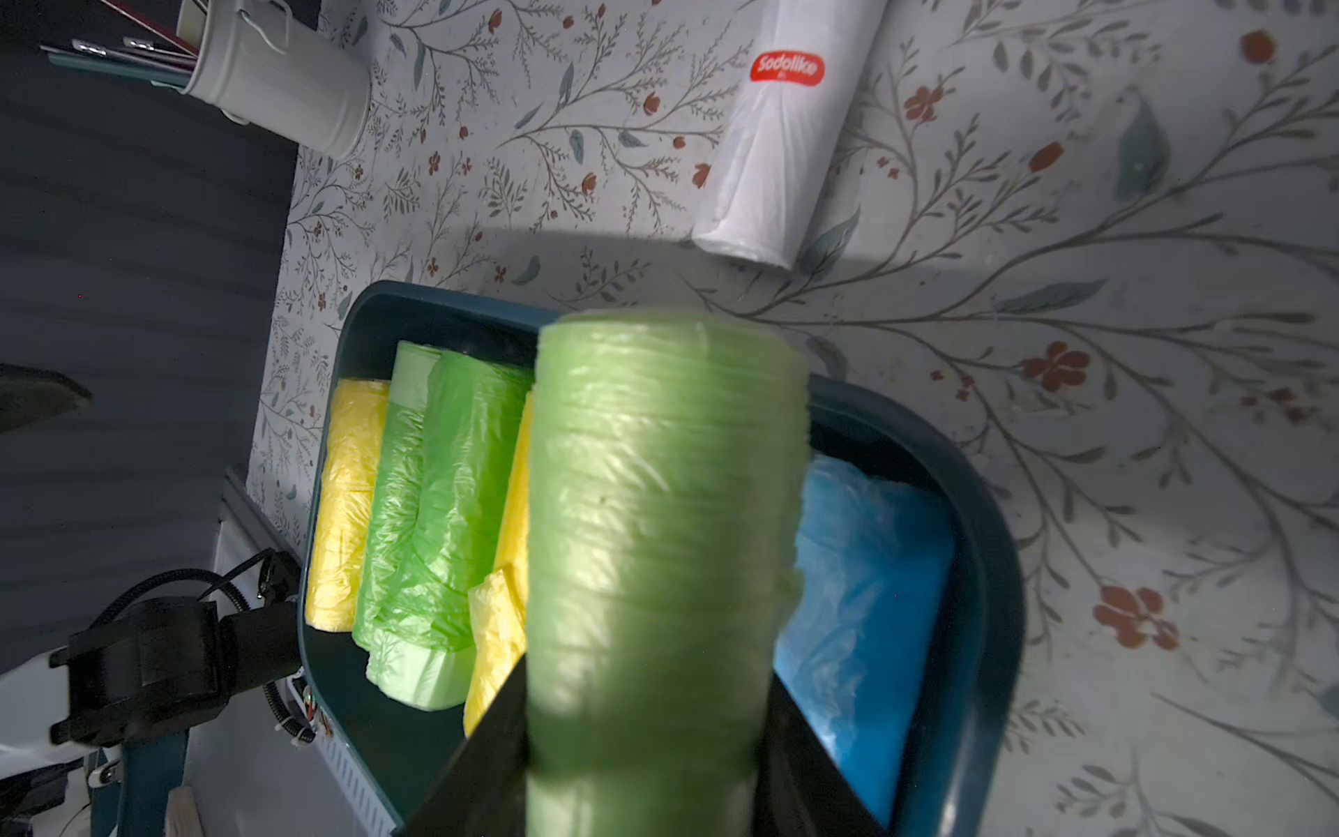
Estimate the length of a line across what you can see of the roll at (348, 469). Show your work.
Real span: about 13.0 cm
Edge pixels: (325, 630), (362, 380)
Apparent span = sqrt((362 - 325)^2 + (630 - 380)^2) = 253 px
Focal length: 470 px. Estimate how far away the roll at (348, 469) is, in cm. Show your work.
Distance = focal length * real span / apparent span = 470 * 13.0 / 253 = 24.2 cm
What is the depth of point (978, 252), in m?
0.171
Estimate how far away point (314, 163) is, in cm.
51.3
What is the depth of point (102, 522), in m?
0.566
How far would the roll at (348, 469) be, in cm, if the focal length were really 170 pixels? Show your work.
Distance = focal length * real span / apparent span = 170 * 13.0 / 253 = 8.7 cm
